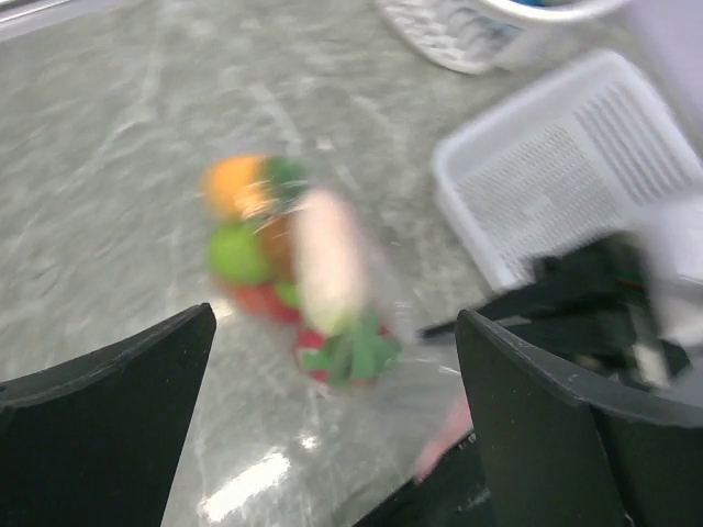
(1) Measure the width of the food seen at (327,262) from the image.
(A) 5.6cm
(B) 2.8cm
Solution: (A) 5.6cm
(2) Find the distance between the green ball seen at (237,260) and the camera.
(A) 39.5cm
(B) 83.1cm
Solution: (A) 39.5cm
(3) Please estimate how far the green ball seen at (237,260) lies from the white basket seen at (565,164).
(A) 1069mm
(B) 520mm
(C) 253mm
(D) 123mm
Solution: (B) 520mm
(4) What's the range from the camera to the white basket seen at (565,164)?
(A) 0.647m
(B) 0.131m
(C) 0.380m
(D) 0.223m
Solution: (A) 0.647m
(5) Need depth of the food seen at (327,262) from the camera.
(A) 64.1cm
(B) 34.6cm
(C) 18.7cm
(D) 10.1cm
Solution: (B) 34.6cm
